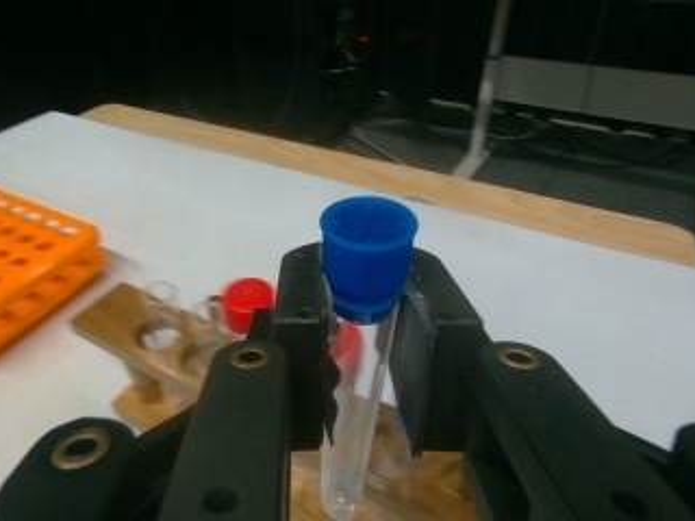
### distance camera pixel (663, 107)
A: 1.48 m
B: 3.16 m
A

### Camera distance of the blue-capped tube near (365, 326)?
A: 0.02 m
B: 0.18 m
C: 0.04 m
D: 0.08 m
D

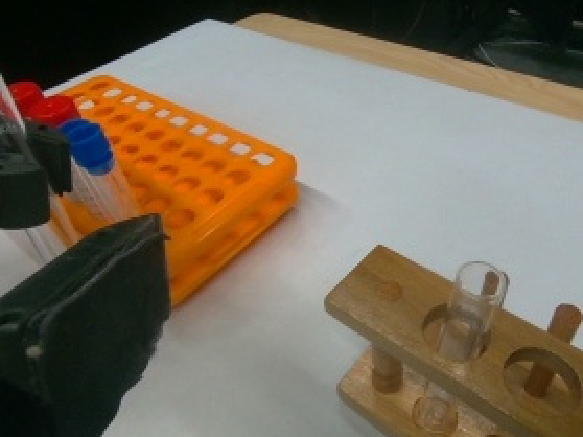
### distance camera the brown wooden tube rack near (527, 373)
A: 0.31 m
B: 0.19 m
B

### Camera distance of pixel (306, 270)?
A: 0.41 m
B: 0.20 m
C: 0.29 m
C

